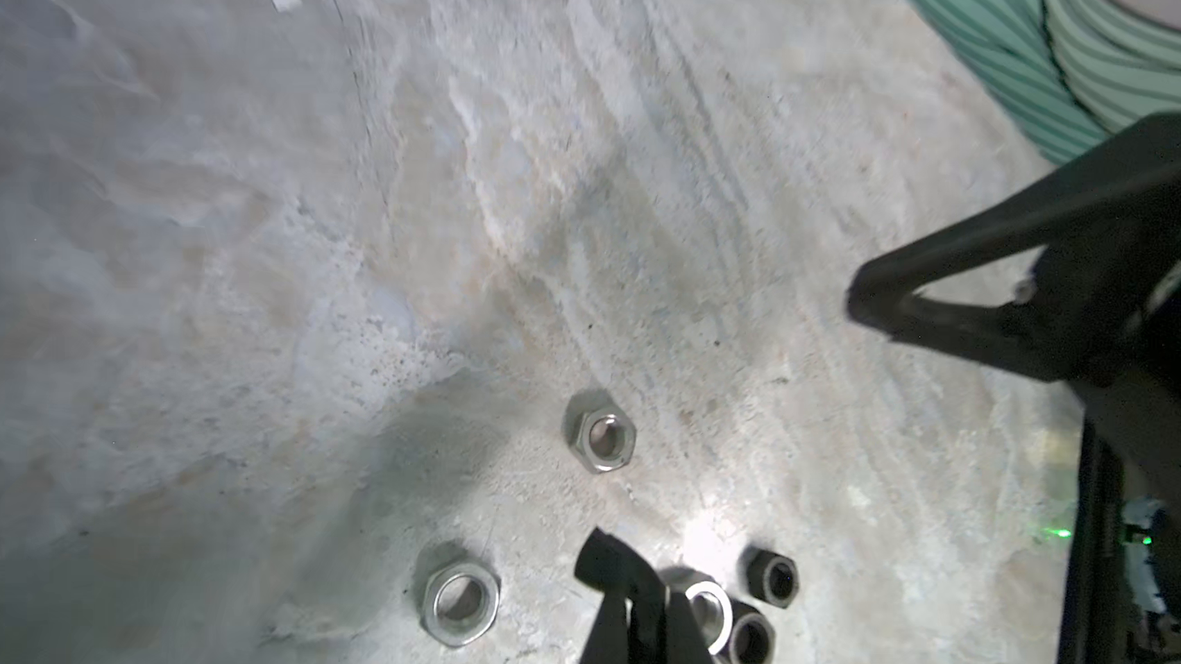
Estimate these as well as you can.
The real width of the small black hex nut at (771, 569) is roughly 23 mm.
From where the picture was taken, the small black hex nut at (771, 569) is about 183 mm away.
